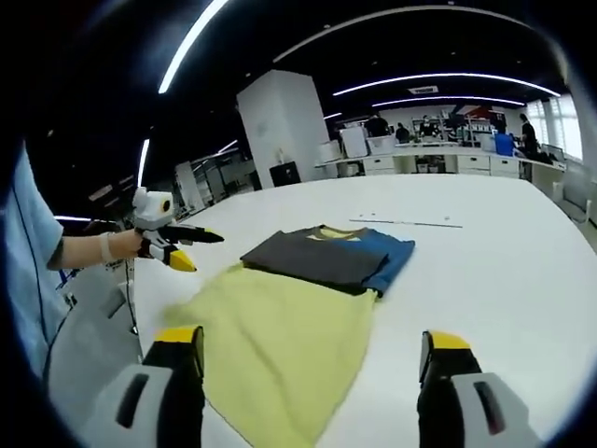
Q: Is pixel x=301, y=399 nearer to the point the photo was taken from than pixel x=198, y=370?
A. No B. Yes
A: A.
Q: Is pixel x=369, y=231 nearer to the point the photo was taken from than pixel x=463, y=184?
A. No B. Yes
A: B.
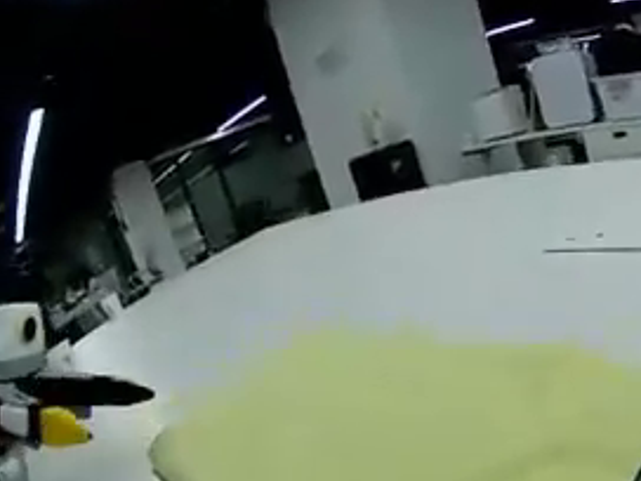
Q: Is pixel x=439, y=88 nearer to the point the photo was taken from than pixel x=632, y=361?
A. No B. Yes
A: A.
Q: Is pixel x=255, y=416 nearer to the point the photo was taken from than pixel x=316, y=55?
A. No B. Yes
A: B.
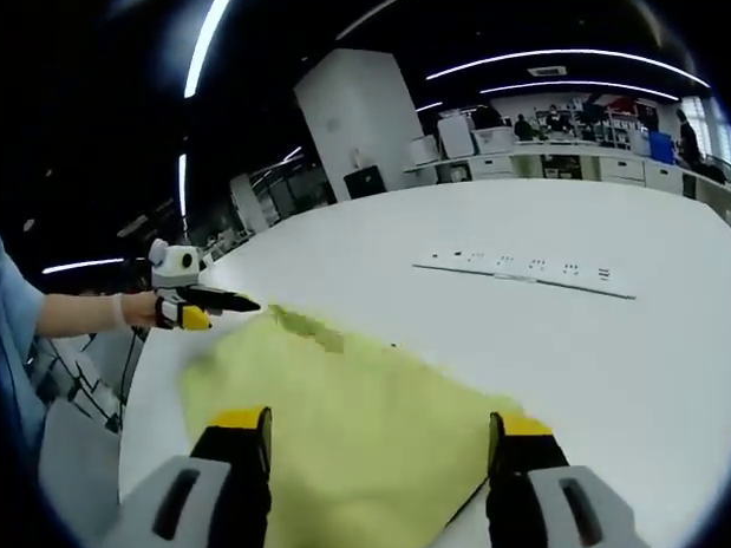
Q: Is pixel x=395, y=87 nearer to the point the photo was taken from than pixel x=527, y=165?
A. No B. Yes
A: A.
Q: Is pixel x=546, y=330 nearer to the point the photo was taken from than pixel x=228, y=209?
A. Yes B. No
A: A.
